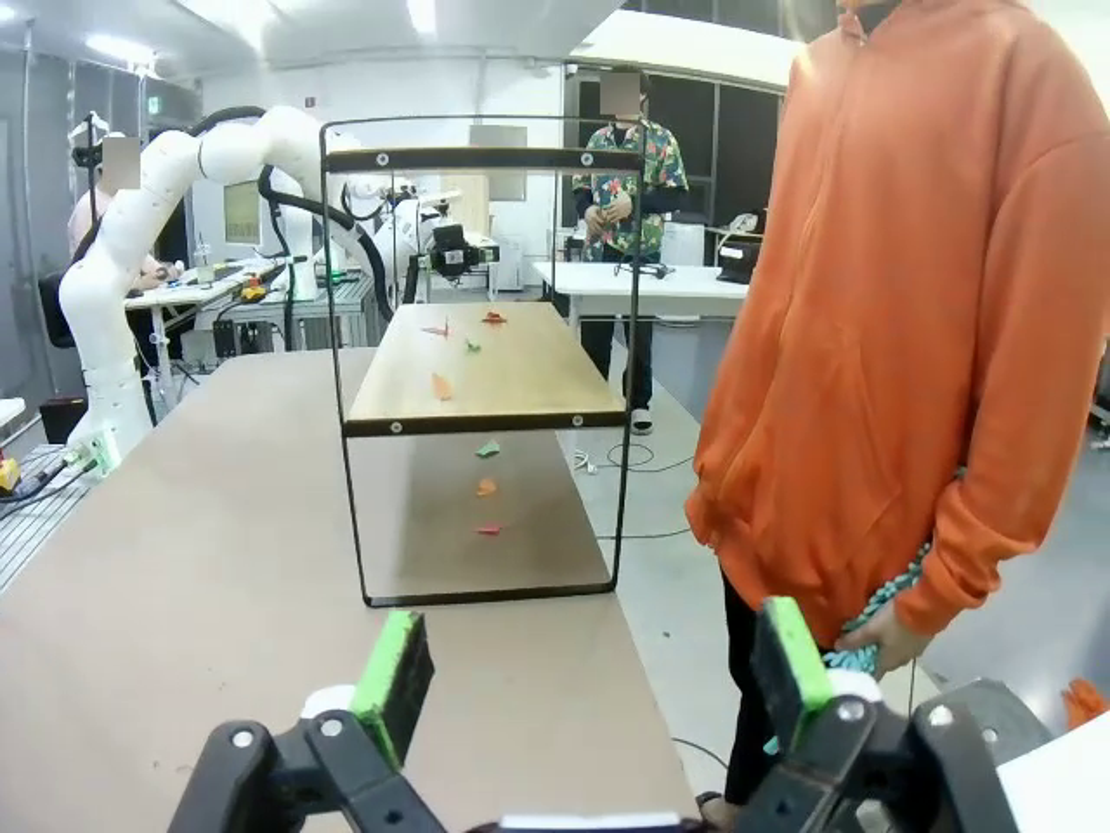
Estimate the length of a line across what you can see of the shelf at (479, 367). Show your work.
Actual size ≈ 19.4 cm
Opposite edges: (366, 372), (591, 363)
Size in pixels = √((591 - 366)² + (372 - 363)²) = 225 px
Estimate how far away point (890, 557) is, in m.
0.52
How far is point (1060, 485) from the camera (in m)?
0.38
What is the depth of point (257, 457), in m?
0.79
